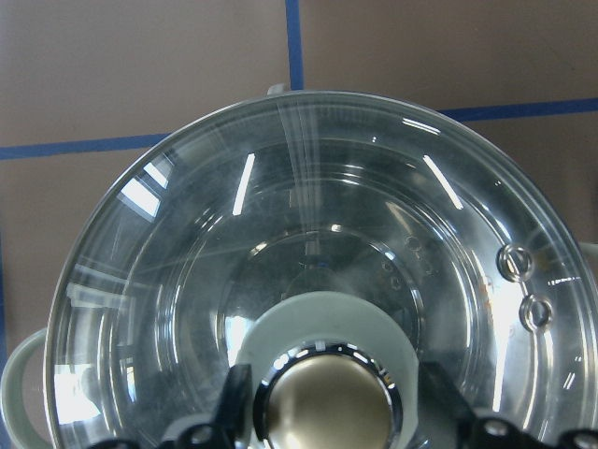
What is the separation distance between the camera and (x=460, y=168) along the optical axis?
0.190 metres

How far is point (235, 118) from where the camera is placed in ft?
0.639

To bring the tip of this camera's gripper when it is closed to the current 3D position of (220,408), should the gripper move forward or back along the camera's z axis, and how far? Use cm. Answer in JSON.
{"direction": "back", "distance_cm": 3.5}

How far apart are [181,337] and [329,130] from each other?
13.0 centimetres

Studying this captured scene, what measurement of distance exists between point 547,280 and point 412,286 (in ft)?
0.197

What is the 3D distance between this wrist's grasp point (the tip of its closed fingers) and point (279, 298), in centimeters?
6.6

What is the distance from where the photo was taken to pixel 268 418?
137mm

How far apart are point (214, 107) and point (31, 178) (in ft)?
0.496

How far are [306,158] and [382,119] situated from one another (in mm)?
40

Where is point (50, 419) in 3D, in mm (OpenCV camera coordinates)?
(-108, 84, 183)

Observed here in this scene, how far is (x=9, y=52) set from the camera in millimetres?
334

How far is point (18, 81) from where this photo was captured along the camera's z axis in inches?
13.09

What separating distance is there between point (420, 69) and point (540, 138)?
10.2cm

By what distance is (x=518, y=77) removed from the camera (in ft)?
1.045

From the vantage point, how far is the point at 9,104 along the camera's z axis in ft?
1.089

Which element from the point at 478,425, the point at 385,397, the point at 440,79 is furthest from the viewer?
the point at 440,79

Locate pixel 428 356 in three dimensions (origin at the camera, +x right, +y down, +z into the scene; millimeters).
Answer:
(62, 68, 216)

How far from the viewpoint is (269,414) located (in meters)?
0.137

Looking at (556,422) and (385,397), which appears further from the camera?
(556,422)

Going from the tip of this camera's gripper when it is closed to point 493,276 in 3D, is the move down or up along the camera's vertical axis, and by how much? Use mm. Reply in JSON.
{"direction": "up", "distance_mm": 35}

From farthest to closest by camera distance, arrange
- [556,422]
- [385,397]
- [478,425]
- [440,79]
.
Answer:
[440,79] → [556,422] → [385,397] → [478,425]

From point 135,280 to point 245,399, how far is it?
98 millimetres

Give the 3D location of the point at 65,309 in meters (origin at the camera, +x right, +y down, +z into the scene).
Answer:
(-0.103, 0.038, 0.186)

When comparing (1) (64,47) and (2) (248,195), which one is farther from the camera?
(1) (64,47)

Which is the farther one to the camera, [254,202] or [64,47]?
[64,47]

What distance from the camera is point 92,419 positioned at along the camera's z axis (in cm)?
19.4

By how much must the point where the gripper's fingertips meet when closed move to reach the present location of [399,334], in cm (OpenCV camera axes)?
(2.5, -1.8, 0.3)
